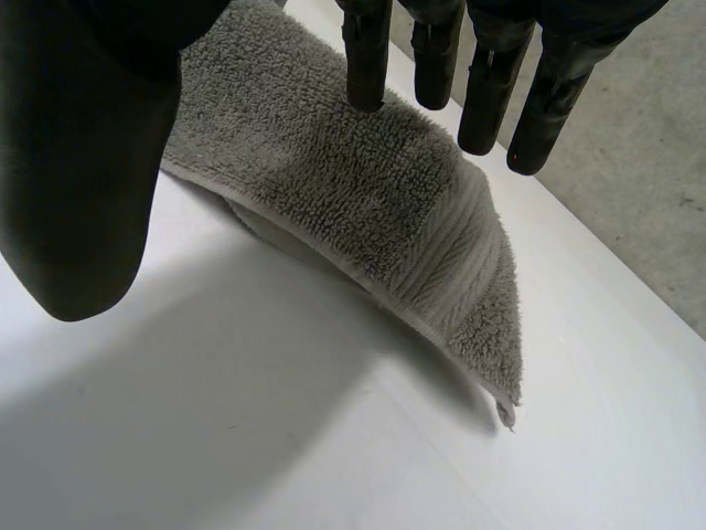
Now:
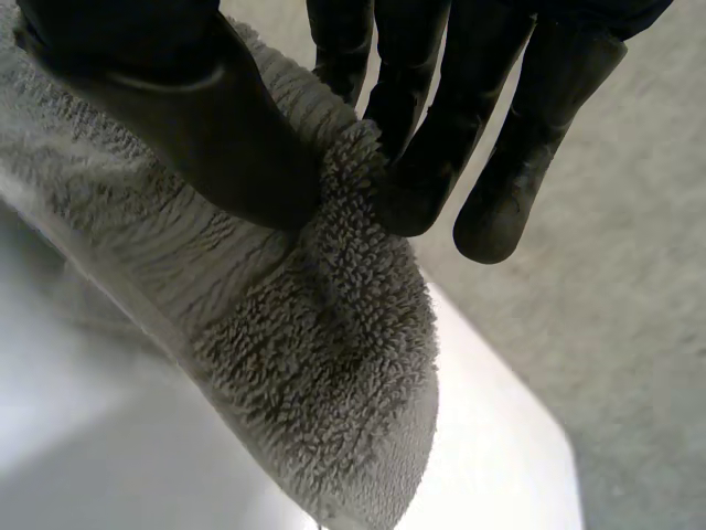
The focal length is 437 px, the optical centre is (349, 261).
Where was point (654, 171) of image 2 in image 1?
out of view
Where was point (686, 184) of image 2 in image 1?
out of view
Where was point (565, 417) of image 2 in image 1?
out of view
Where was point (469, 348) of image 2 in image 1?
[631, 288]
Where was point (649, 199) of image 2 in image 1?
out of view
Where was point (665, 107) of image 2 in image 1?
out of view
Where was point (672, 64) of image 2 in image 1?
out of view
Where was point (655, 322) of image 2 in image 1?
out of view
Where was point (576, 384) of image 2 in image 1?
out of view
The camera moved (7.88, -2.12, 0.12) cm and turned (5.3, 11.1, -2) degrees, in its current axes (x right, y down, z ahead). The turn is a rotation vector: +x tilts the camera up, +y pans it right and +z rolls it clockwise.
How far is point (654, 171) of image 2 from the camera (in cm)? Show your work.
In image 1: out of view, so can't triangulate
Depth ≈ 54.3 cm
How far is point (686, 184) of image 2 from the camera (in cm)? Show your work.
In image 1: out of view, so can't triangulate
Depth ≈ 53.3 cm
